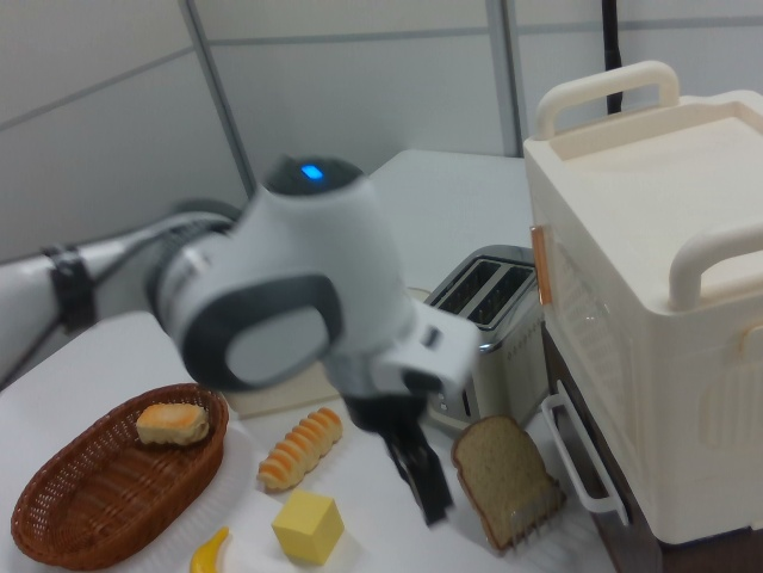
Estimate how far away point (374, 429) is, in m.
0.601
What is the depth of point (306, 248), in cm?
47.7
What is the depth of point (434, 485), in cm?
60.1
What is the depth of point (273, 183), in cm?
49.1
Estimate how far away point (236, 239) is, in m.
0.488
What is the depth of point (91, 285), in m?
0.531
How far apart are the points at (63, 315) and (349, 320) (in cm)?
20.9
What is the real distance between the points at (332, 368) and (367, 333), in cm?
5.0
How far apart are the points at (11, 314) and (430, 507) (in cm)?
36.0
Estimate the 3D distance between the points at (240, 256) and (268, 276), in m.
0.024
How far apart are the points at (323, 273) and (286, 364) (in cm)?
6.6
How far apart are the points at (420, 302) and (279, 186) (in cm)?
16.2
